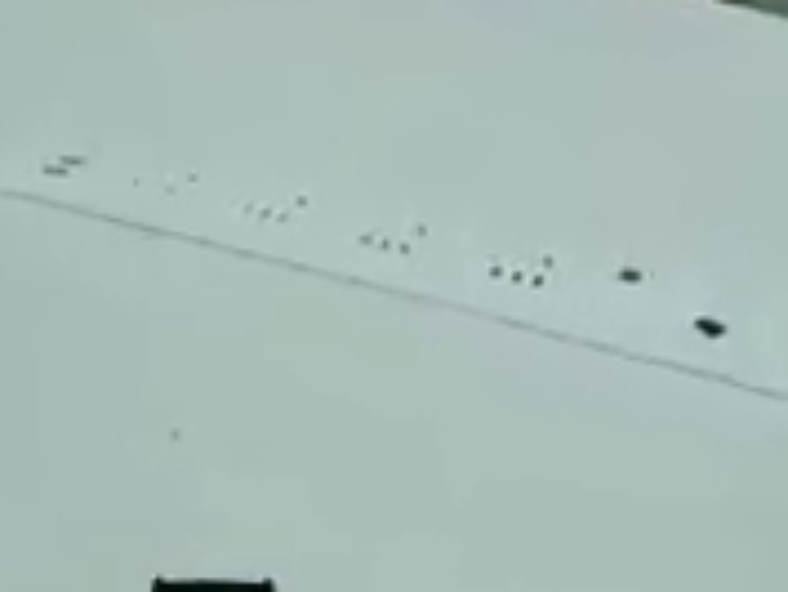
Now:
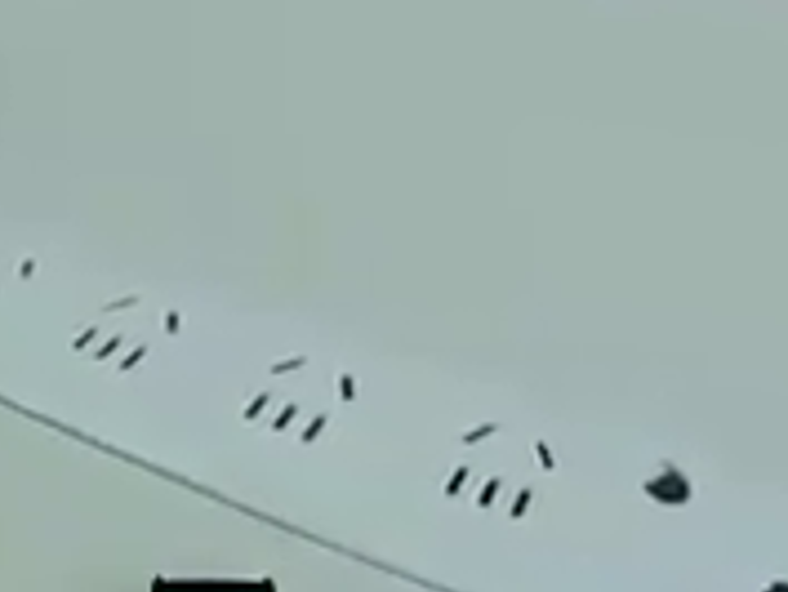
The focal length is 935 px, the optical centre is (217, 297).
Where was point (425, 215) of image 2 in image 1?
[454, 156]
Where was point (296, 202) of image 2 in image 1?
[364, 149]
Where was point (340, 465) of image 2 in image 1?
[423, 274]
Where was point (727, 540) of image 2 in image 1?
[671, 312]
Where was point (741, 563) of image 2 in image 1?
[681, 322]
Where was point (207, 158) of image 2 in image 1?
[295, 125]
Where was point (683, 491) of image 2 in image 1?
[640, 290]
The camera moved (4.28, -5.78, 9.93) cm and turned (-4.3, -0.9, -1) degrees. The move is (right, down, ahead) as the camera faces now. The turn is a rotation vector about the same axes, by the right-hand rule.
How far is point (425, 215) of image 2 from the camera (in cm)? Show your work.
Match in image 1: (454, 156)
Lens distortion: small
Without the rotation = (454, 156) rotated by (4.3, 0.9, 1) degrees = (476, 87)
Parallax in y = 87 − 215 = -128 px
Pixels from centre = 87 − 297 = -210 px
Depth = (focal length × move down − pixels from centre × move ahead) ÷ parallax = (935 × (-5.78) − (-210) × 9.93) ÷ (-128) = (-5404.3 − (-2085.3)) ÷ (-128) = -3319 ÷ (-128) = 25.9 cm
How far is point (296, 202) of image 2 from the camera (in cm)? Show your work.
Match in image 1: (364, 149)
Lens distortion: small
Without the rotation = (364, 149) rotated by (4.3, 0.9, 1) degrees = (385, 78)
Parallax in y = 78 − 202 = -124 px
Pixels from centre = 78 − 297 = -219 px
Depth = (focal length × move down − pixels from centre × move ahead) ÷ parallax = (935 × (-5.78) − (-219) × 9.93) ÷ (-124) = (-5404.3 − (-2174.67)) ÷ (-124) = -3229.63 ÷ (-124) = 26.0 cm
